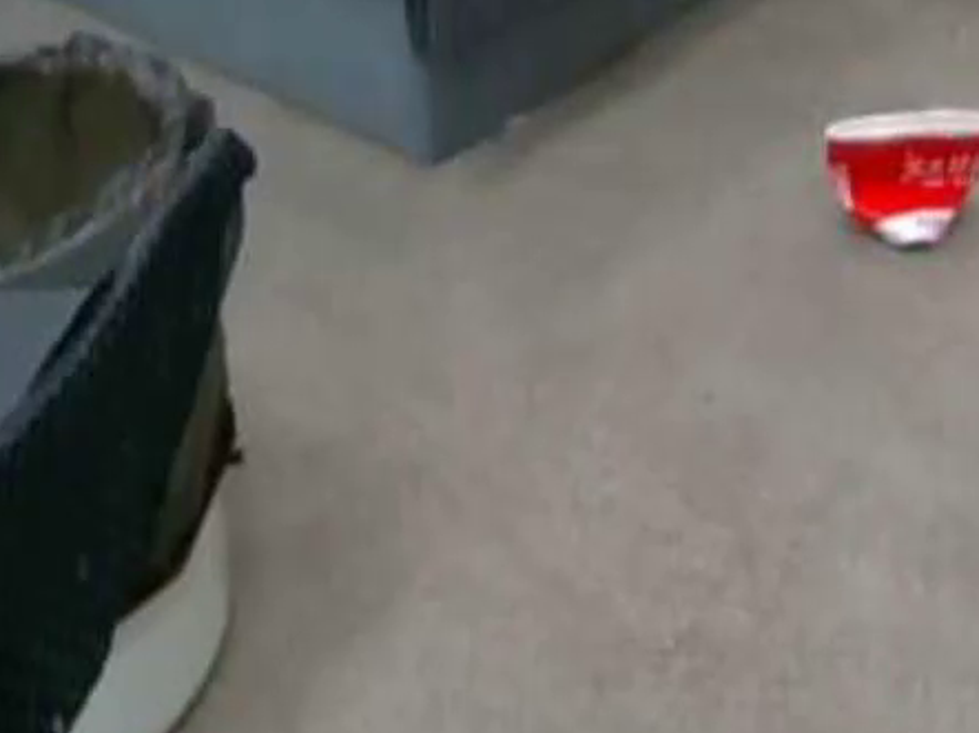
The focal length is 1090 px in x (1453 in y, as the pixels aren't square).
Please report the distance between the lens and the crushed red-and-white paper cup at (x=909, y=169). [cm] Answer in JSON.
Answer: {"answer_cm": 96.5}
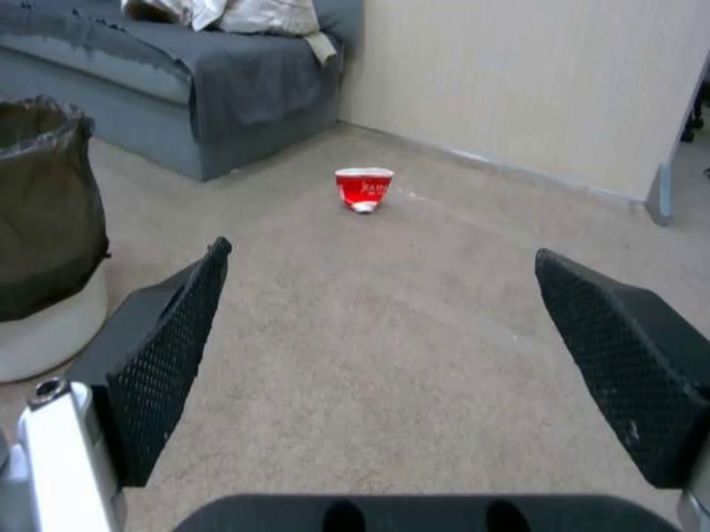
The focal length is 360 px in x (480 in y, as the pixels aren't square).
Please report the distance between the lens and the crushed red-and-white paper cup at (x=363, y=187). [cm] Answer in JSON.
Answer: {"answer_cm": 97.6}
